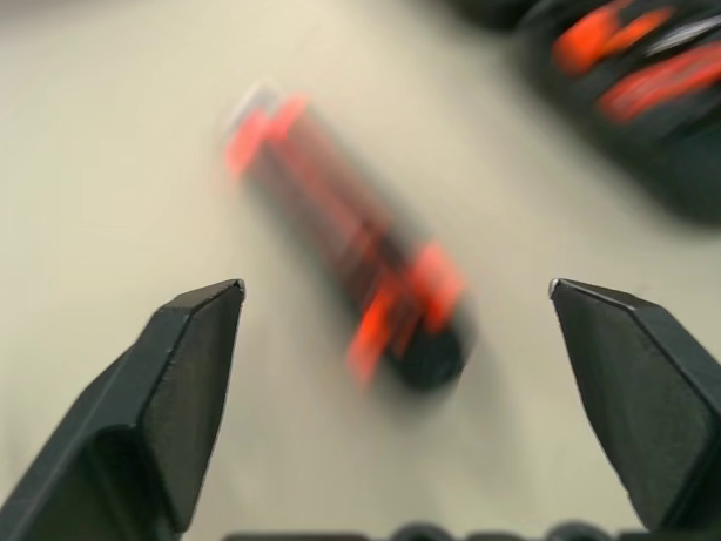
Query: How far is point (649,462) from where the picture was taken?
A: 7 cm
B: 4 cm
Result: A
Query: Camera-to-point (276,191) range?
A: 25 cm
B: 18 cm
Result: B
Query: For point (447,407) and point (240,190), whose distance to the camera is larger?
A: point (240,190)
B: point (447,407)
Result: A
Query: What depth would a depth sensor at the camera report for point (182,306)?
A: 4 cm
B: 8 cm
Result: B
